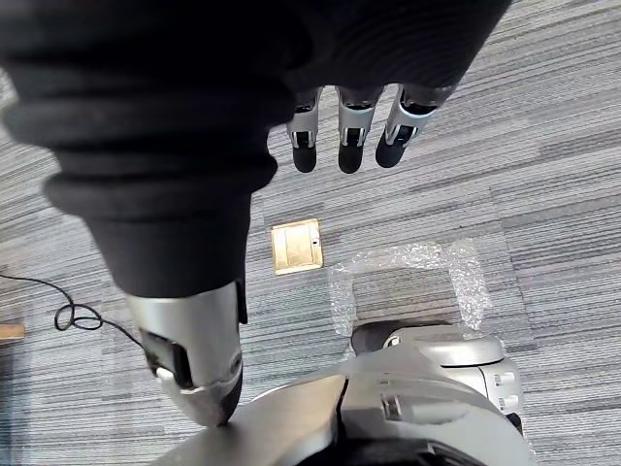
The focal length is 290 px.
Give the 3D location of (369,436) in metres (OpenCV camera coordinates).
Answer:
(0.020, 0.058, 0.087)

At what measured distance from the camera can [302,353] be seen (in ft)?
1.985

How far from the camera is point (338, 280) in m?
0.615

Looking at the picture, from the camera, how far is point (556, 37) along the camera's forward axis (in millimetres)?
585

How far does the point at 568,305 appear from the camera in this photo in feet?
1.666

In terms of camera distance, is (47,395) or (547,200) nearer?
(547,200)

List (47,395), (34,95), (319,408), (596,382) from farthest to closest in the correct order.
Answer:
(47,395) → (596,382) → (319,408) → (34,95)

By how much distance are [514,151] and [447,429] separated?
2.127ft

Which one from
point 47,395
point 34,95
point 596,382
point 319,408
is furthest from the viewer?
point 47,395

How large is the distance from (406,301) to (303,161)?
0.463m

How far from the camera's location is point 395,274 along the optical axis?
0.586m

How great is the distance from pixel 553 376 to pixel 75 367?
3.474 ft

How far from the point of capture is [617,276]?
49.5 cm

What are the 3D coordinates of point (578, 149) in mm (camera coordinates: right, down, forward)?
(517, -175, 540)

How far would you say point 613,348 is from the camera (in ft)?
1.578

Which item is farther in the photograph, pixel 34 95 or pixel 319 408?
pixel 319 408

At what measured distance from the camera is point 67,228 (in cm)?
87.6

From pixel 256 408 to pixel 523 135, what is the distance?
70.3cm

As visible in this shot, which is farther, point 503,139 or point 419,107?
point 503,139

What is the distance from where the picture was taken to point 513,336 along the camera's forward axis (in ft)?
1.707

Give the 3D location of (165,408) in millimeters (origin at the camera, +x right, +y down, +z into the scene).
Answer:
(-307, 369, 655)

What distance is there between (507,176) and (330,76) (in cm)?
64.5

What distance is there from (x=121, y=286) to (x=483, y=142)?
697mm
